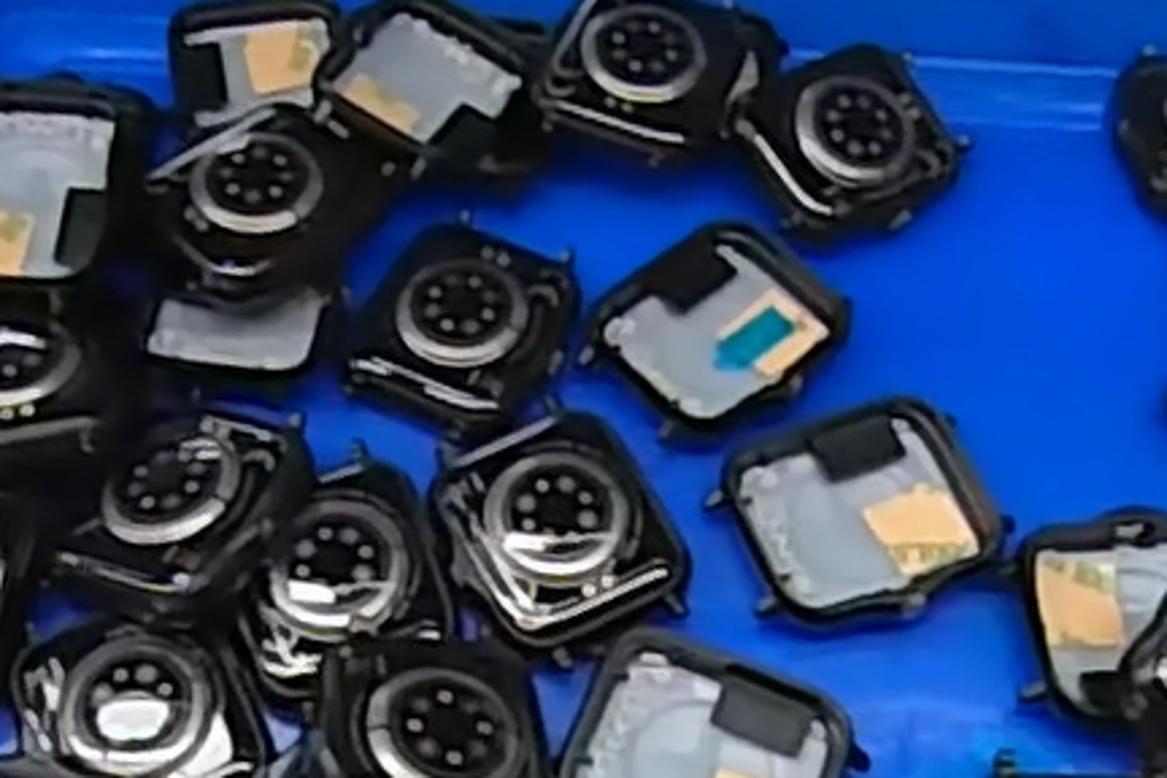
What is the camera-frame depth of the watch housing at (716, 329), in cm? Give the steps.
Edge pixels: (782, 243), (648, 401)
Physical size across the view: about 3.9 cm
Size in pixels = sqrt((782 - 648)^2 + (401 - 243)^2) = 207 px
Focal length: about 1700 px
Distance = focal length * physical size / size in pixels = 1700 * 3.9 / 207 = 32.0 cm
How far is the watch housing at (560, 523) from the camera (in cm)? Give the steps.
Edge pixels: (507, 432), (604, 640)
Physical size across the view: about 4.0 cm
Size in pixels = sqrt((604 - 507)^2 + (640 - 432)^2) = 230 px
Distance = focal length * physical size / size in pixels = 1700 * 4.0 / 230 = 29.6 cm
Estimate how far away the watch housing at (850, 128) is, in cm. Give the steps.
Edge pixels: (786, 67), (902, 224)
Physical size across the view: about 3.8 cm
Size in pixels = sqrt((902 - 786)^2 + (224 - 67)^2) = 195 px
Distance = focal length * physical size / size in pixels = 1700 * 3.8 / 195 = 33.1 cm
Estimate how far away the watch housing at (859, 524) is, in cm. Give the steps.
Edge pixels: (766, 605), (983, 488)
Physical size across the view: about 4.3 cm
Size in pixels = sqrt((983 - 766)^2 + (605 - 488)^2) = 247 px
Distance = focal length * physical size / size in pixels = 1700 * 4.3 / 247 = 29.6 cm
